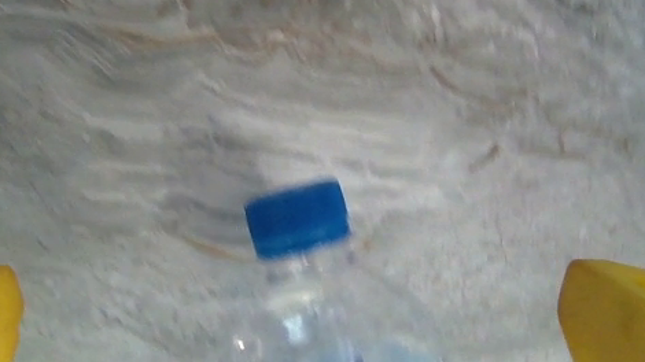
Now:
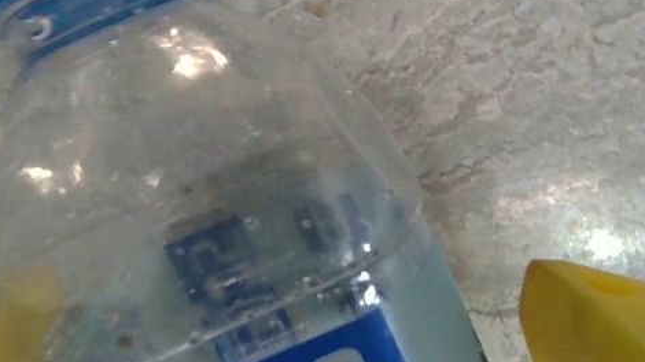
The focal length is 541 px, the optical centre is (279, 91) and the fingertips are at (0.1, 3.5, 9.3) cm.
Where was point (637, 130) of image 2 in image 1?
[480, 332]
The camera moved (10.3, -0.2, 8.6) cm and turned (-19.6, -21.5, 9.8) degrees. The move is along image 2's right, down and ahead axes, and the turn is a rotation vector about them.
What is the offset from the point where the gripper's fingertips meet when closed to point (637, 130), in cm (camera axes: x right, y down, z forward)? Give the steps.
In image 1: (480, 332)
Lens distortion: small
With the camera's turn undone = (480, 332) rotated by (19.6, 21.5, -9.8) degrees = (762, 103)
Shift in x = 762 - 637 = 125 px
Pixels from centre = 762 - 279 = 483 px
Depth = (focal length × move right - pixels from centre × move ahead) / shift = (541 × 10.3 - 483 × 8.6) / 125 = (5572.3 - 4153.8) / 125 = 1418.5 / 125 = 11.3 cm
Right of the camera = (x - centre x) × depth / focal length = (637 - 279) × 11.3 / 541 = 7.5 cm
Down from the camera = (y - centre y) × depth / focal length = (130 - 91) × 11.3 / 541 = 0.8 cm
From the fingertips = (right, down, depth) - fingertips = (7.5, 0.8, 11.3) - (0.1, 3.5, 9.3) = (7.4, -2.7, 2.0) cm
Would closing now pinch that exact spot? no
